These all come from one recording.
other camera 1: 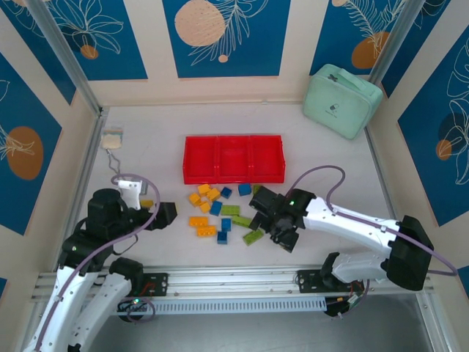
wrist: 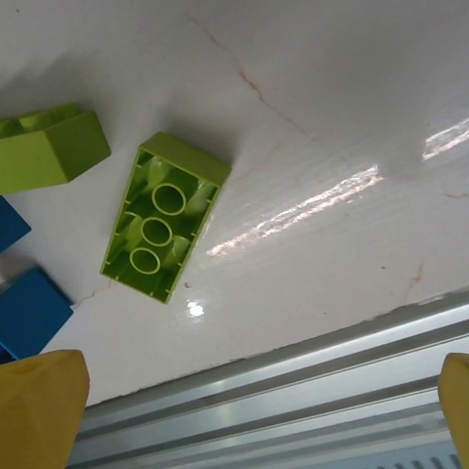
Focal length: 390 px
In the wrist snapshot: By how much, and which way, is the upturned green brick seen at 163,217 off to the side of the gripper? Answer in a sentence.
Seen from the wrist camera, the upturned green brick seen at 163,217 is offset from the fingertips by 0.039 m left.
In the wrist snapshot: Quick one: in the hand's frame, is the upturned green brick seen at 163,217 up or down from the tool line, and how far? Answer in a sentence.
For the arm to point straight at the upturned green brick seen at 163,217, its up/down shift in the gripper's own frame is 0.011 m up.
